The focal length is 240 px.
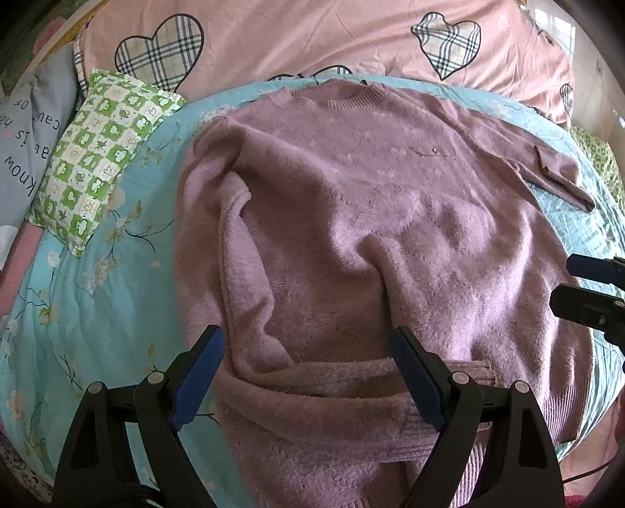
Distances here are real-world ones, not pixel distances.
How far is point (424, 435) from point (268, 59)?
0.520m

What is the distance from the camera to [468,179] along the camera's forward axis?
21.9 centimetres

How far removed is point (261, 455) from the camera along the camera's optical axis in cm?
11.3

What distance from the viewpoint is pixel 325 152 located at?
0.805ft

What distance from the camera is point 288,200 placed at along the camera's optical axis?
0.681 ft

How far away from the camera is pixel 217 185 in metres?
0.240

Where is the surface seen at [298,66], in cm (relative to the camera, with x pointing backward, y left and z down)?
(-33.4, 2.4, -35.6)

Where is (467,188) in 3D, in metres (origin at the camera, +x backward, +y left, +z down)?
(-0.211, -0.169, -0.077)

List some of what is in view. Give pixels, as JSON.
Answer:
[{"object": "green checked small pillow", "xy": [98, 156]}]

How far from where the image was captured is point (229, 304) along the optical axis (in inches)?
6.40

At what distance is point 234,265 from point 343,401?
11.7cm

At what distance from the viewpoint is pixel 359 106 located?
0.292m

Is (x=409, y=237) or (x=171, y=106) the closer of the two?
(x=409, y=237)

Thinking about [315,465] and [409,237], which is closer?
[315,465]

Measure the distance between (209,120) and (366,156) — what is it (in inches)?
10.13

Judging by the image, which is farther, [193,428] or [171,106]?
[171,106]

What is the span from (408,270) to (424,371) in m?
0.105

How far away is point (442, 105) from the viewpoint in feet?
0.985
